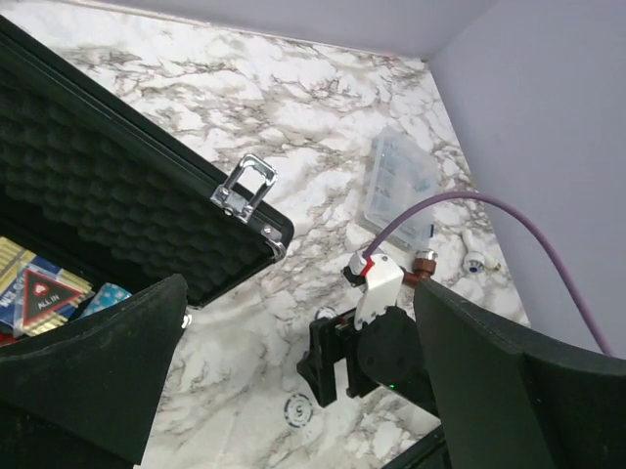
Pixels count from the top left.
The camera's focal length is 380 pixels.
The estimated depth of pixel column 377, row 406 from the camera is 55.4 centimeters.
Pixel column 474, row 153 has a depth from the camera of 88.6 centimeters.
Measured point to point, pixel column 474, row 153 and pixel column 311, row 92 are 43.6 centimeters apart.
